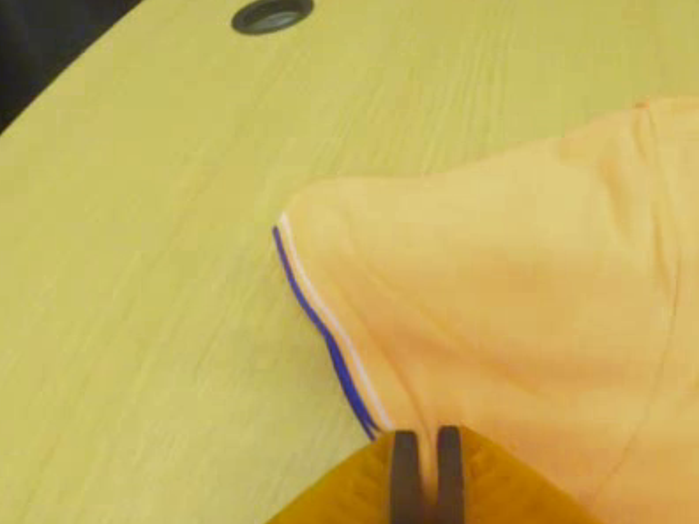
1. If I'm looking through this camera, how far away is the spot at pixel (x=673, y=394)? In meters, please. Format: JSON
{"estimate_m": 0.153}
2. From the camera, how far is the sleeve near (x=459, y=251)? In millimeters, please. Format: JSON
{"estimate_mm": 198}
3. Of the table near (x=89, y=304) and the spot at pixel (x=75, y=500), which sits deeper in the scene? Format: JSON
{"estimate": "table near (x=89, y=304)"}
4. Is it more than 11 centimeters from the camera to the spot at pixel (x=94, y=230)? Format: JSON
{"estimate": true}
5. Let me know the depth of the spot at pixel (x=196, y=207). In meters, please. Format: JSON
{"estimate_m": 0.253}
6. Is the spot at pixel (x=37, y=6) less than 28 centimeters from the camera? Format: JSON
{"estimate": false}
